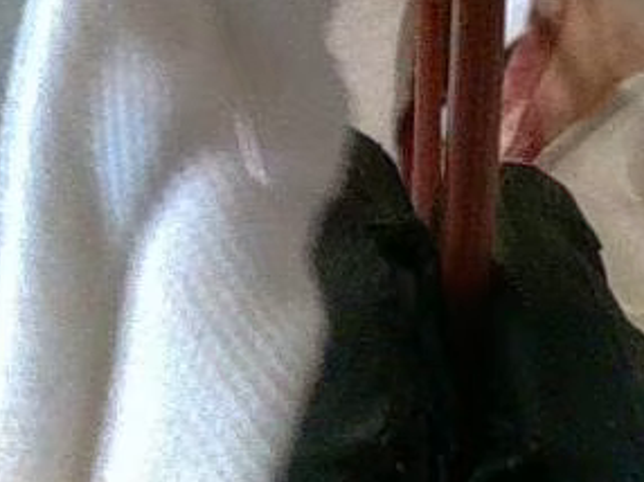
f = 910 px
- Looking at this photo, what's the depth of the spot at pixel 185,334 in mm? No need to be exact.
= 62
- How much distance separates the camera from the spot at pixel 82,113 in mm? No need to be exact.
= 63
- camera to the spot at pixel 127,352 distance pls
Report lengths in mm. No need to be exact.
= 65
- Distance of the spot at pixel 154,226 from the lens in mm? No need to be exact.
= 64
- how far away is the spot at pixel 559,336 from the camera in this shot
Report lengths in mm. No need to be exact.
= 67
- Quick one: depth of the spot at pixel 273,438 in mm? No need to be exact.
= 60
